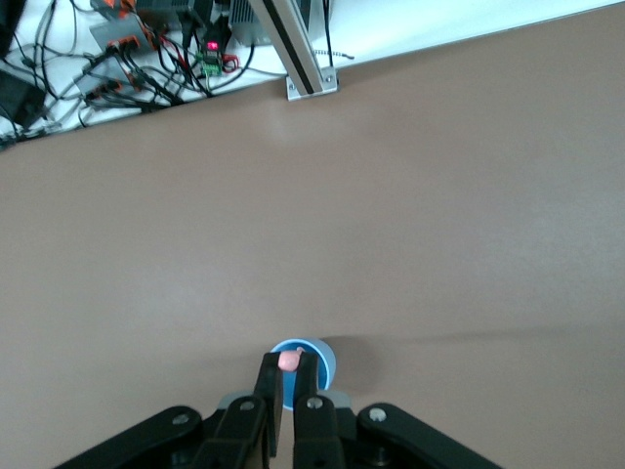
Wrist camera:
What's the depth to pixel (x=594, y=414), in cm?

44.3 cm.

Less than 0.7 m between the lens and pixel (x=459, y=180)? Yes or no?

Yes.

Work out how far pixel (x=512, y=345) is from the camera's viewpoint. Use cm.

47.5 cm.

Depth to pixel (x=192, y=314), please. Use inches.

23.1 in.

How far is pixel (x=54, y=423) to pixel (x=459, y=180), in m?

0.744 m.

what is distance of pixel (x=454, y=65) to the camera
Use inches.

21.5 in.

